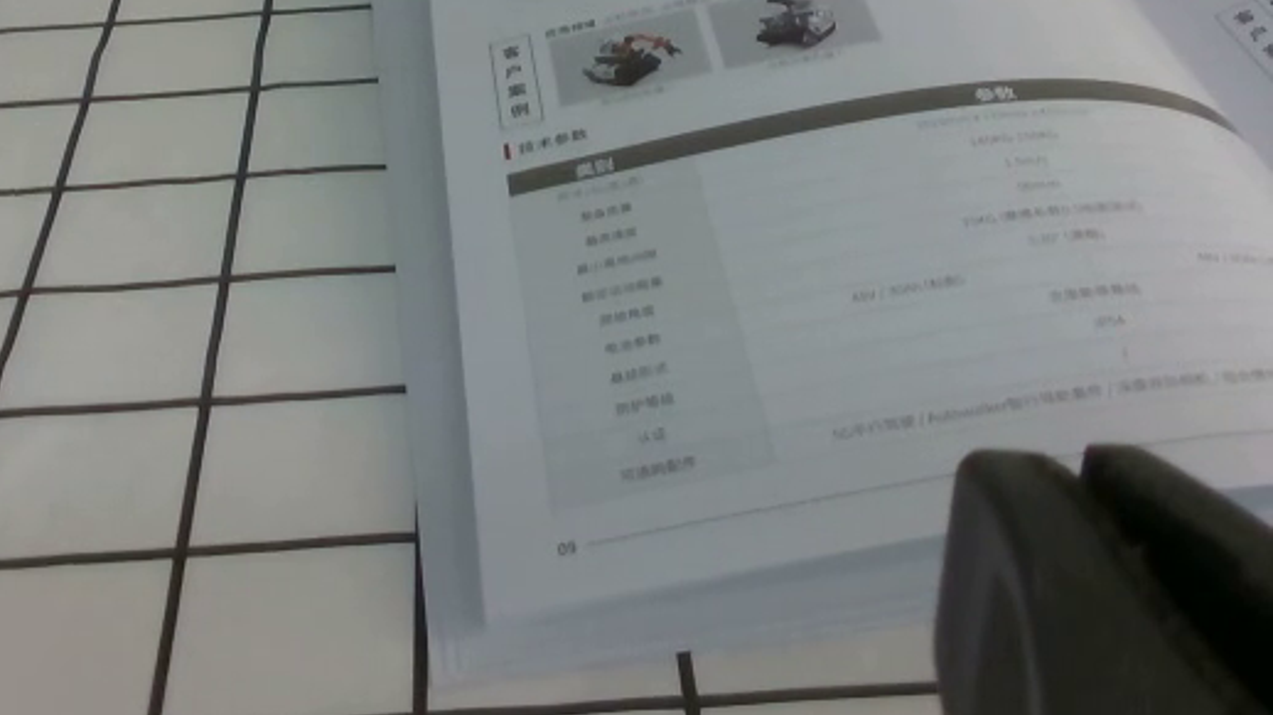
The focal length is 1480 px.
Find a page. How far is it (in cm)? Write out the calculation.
Location: (822, 214)
Edges: (451, 212), (1219, 114)
Size in the image = sqrt((1219 - 451)^2 + (212 - 114)^2) = 774 px
Physical size: about 19.0 cm
Depth = focal length * physical size / size in the image = 1480 * 19.0 / 774 = 36.3 cm
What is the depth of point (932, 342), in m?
0.323
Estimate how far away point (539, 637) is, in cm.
29.8
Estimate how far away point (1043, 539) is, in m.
0.094
